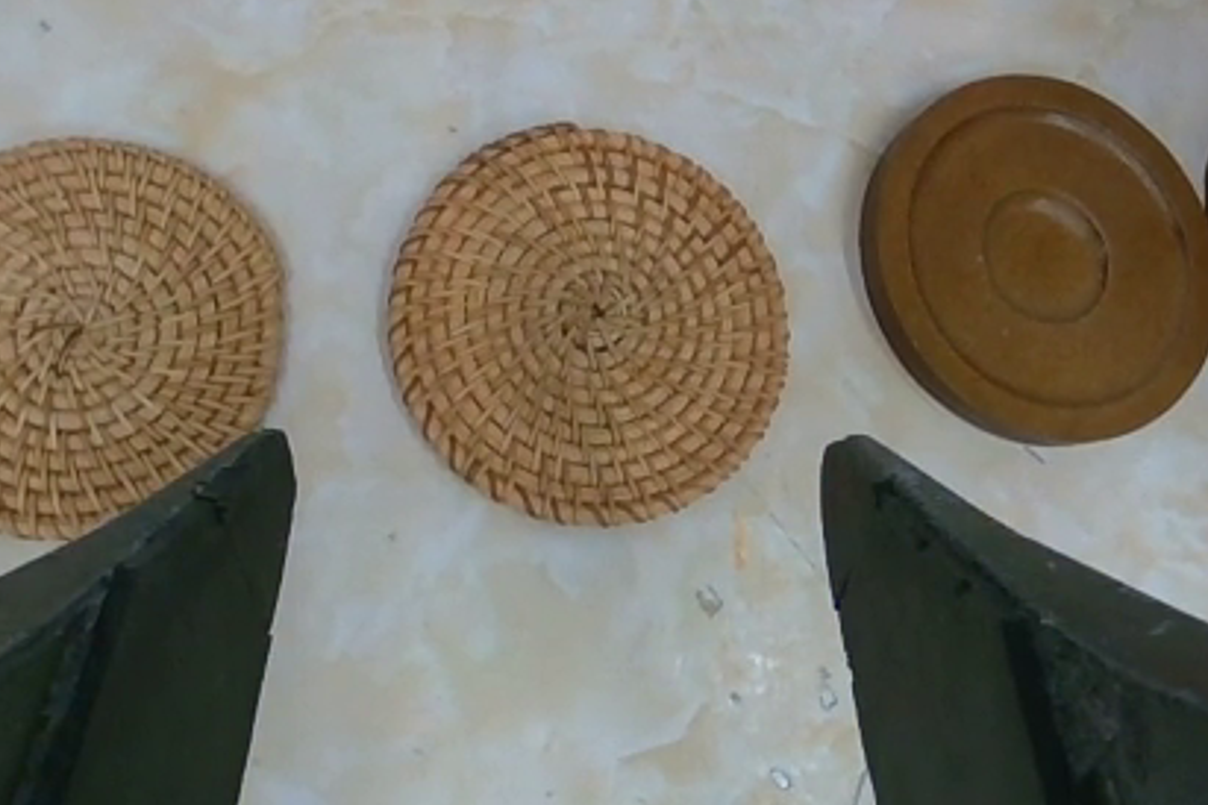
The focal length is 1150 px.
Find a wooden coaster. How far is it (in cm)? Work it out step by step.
Position in the image: (1041, 274)
Opposite edges: (906, 128), (1176, 398)
Span in the image = √((1176 − 906)² + (398 − 128)²) = 382 px
Actual span ≈ 10.9 cm
Distance from the camera = focal length × actual span / span in the image = 1150 × 10.9 / 382 = 32.8 cm
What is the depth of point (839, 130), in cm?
33.5
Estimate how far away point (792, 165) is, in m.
0.330
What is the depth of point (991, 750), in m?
0.091
